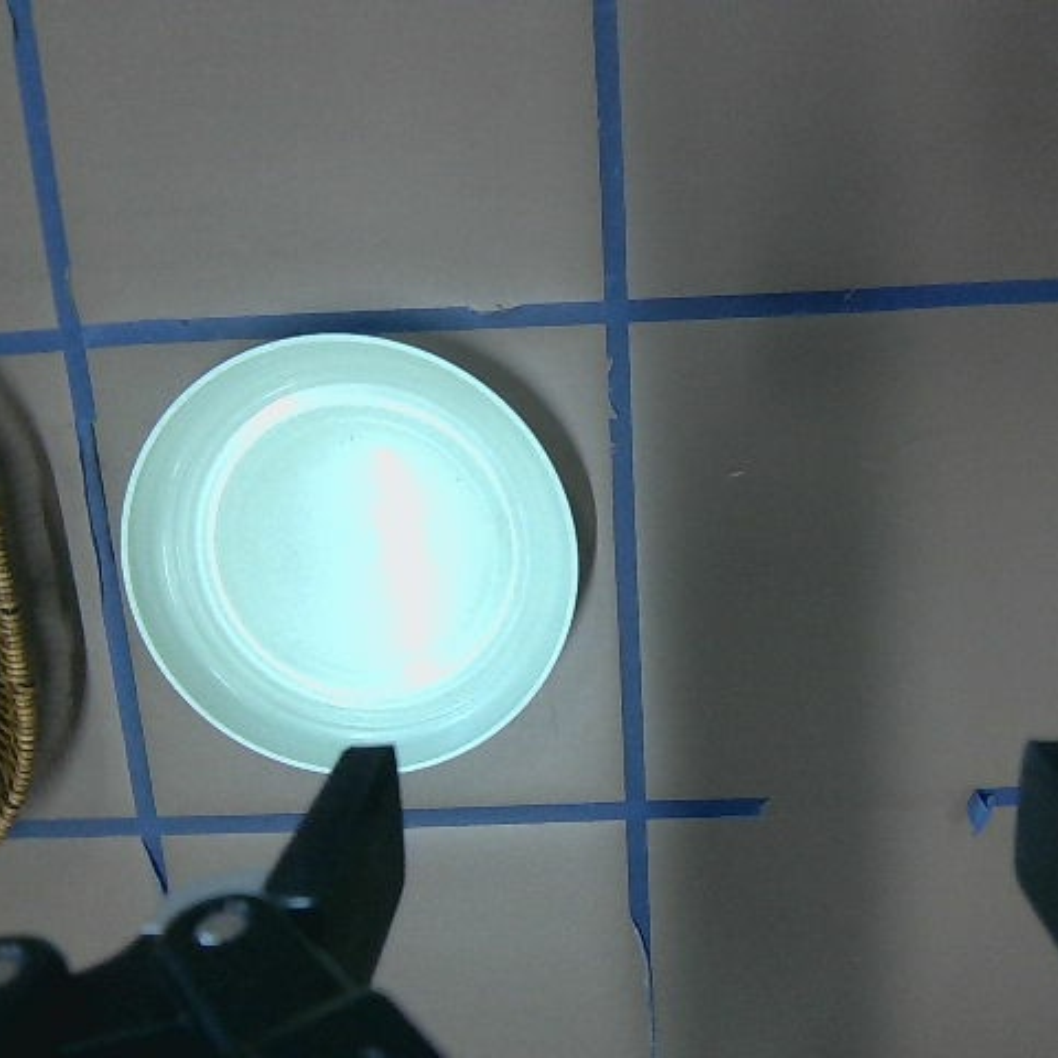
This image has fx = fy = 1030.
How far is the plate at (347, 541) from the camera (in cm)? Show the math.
True span ~ 19.8 cm
Opposite edges: (122, 553), (576, 553)
Span in the image = 576 - 122 = 454 px
Depth = focal length * true span / span in the image = 1030 * 19.8 / 454 = 44.9 cm
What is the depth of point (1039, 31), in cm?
41.7
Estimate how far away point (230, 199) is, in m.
0.435
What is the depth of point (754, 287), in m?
0.441
